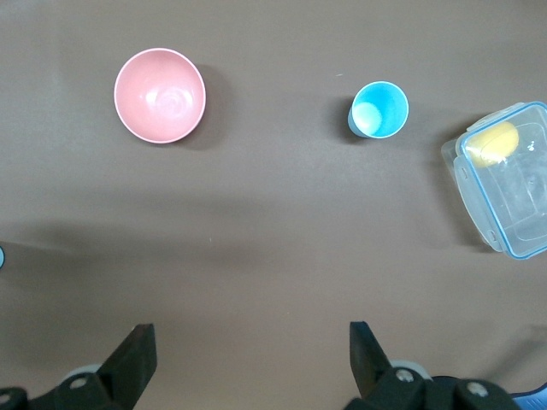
Prompt: If a curtain were drawn across the photo starting from the right edge, would the light-blue cup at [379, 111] be hidden before the centre is?
Response: Yes.

Prompt: To tow the light-blue cup closer to the centre of the photo, which side of it should the rope be tied to, left or right?
Response: Left.

